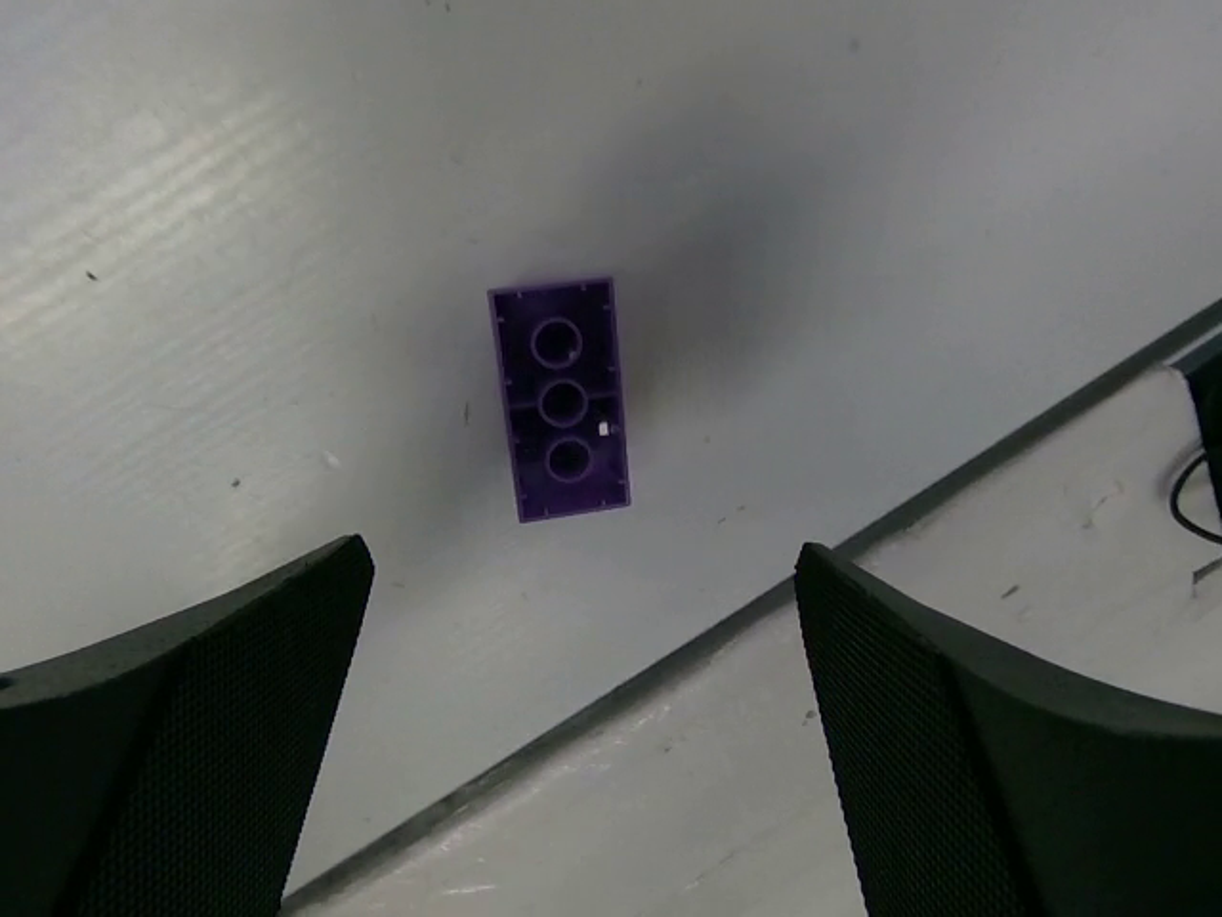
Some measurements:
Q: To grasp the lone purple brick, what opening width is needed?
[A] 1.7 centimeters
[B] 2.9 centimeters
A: B
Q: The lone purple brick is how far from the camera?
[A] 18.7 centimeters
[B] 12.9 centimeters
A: A
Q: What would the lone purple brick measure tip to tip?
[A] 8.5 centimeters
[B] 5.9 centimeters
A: B
